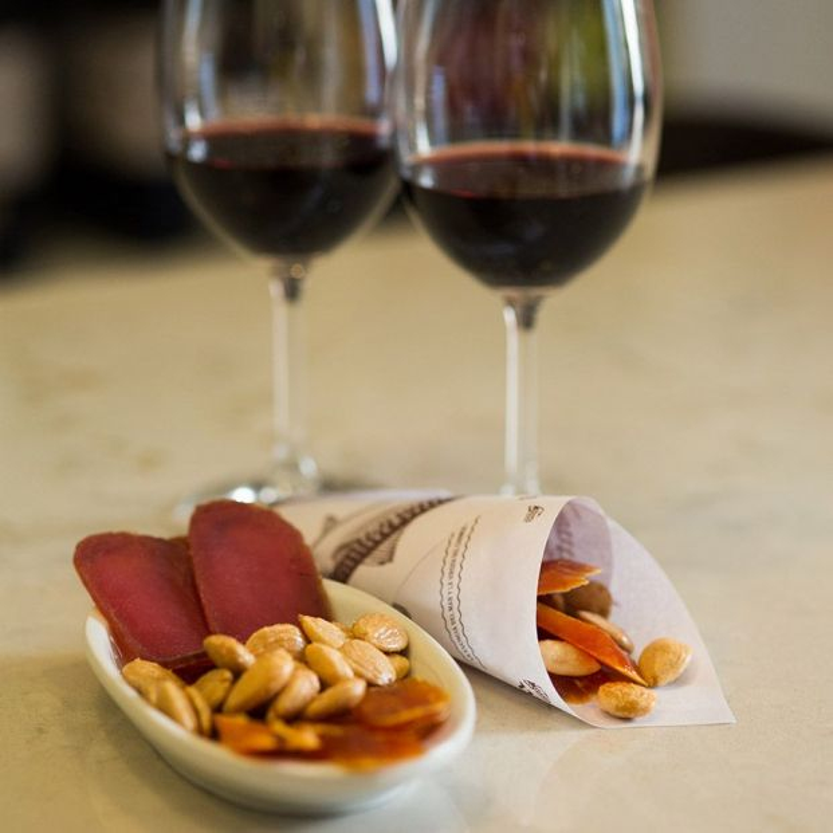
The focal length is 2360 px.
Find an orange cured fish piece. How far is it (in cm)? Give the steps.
Pixel: (588, 640)
Opposite edges: (537, 608), (645, 683)
Span in the image = √((645 − 537)² + (683 − 608)²) = 131 px
Real span ≈ 4.1 cm
Depth = focal length × real span / span in the image = 2360 × 4.1 / 131 = 73.9 cm
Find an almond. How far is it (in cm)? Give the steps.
Pixel: (260, 682)
Opposite edges: (224, 712), (289, 655)
Span in the image = √((289 − 224)² + (712 − 655)²) = 86 px
Real span ≈ 2.4 cm
Depth = focal length × real span / span in the image = 2360 × 2.4 / 86 = 65.9 cm
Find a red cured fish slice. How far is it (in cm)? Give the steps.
Pixel: (251, 569)
Opposite edges: (195, 510), (325, 617)
Span in the image = √((325 − 195)² + (617 − 510)²) = 168 px
Real span ≈ 5.3 cm
Depth = focal length × real span / span in the image = 2360 × 5.3 / 168 = 74.5 cm
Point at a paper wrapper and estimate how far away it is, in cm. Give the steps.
Pixel: (498, 581)
Opposite edges: (285, 505), (715, 674)
Span in the image = √((715 − 285)² + (674 − 505)²) = 462 px
Real span ≈ 14.7 cm
Depth = focal length × real span / span in the image = 2360 × 14.7 / 462 = 75.1 cm
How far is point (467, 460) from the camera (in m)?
0.975
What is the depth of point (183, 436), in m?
0.999
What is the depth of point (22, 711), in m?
0.724
